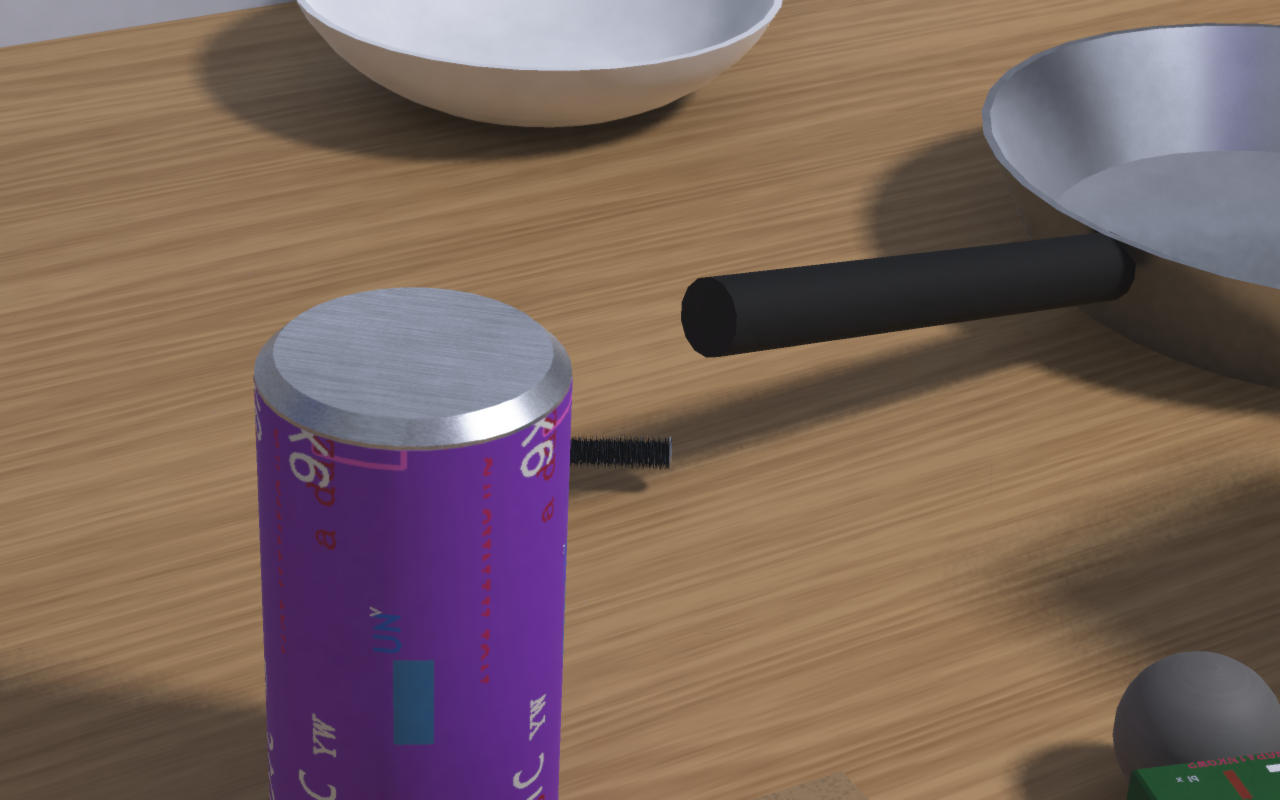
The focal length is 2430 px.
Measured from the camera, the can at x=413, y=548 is 49.0 cm away.
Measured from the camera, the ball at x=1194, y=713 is 55.3 cm away.
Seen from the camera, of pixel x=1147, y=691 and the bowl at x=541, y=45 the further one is the bowl at x=541, y=45.
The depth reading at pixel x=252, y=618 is 63.1 cm.
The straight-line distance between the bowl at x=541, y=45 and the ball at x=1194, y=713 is 51.4 cm.
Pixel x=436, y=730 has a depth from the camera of 51.3 cm.
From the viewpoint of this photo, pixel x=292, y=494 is 49.4 cm away.
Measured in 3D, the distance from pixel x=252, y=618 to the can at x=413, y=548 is 15.4 cm.
